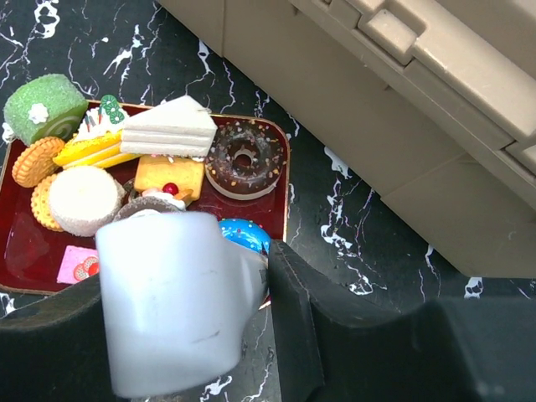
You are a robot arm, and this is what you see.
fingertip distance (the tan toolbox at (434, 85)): 127 mm
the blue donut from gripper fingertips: 141 mm
